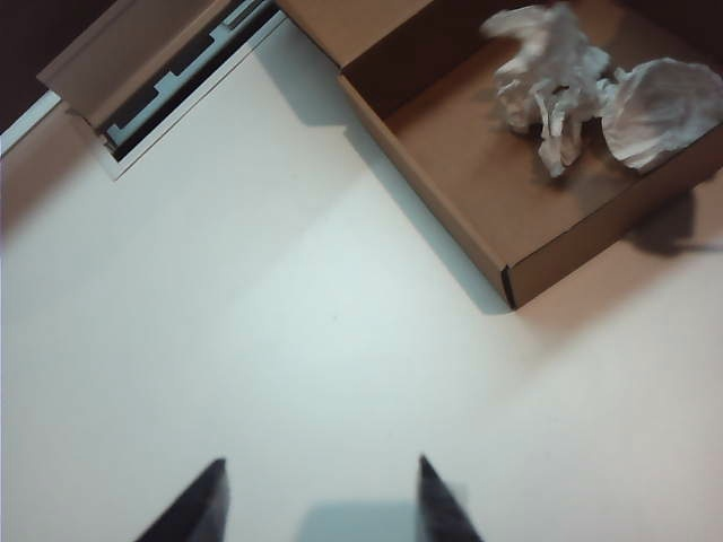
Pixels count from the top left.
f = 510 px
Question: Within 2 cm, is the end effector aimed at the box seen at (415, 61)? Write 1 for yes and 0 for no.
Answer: 0

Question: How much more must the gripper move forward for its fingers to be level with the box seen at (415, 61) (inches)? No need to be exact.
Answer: About 13 in along the axis.

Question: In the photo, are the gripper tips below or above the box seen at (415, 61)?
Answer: In the photo, the gripper tips are below the box seen at (415, 61).

